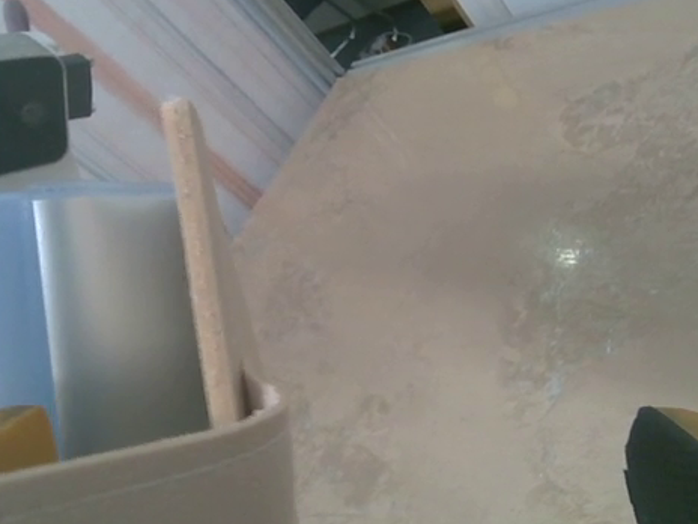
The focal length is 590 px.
- For the log: distance between pixel column 599, row 475 and pixel column 376, row 88?
[1] 246.9 centimeters
[2] 122.4 centimeters
[3] 60.7 centimeters
- [3]
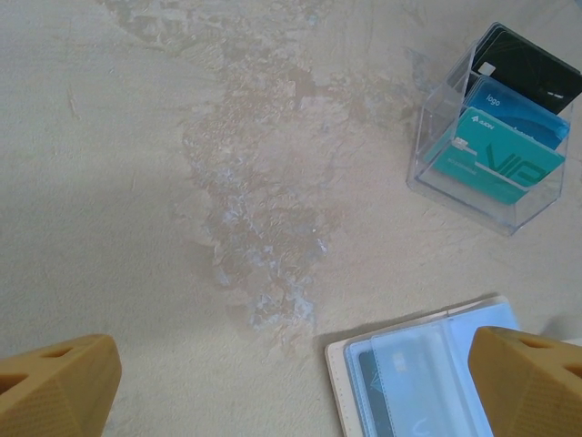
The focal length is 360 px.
- For the log: distance between pixel column 268, row 401 and pixel column 492, row 395?
[1] 13.9 centimeters
[2] 7.6 centimeters
[3] 2.3 centimeters
[4] 4.2 centimeters
- [1]
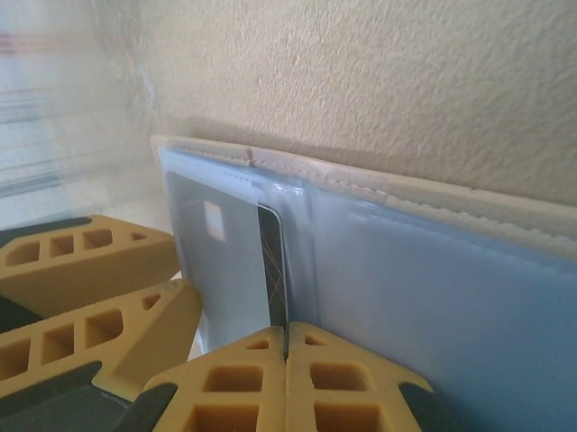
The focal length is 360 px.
- For the log: distance between pixel column 406, row 300 and pixel column 520, row 274, in cm?
- 2.0 centimeters
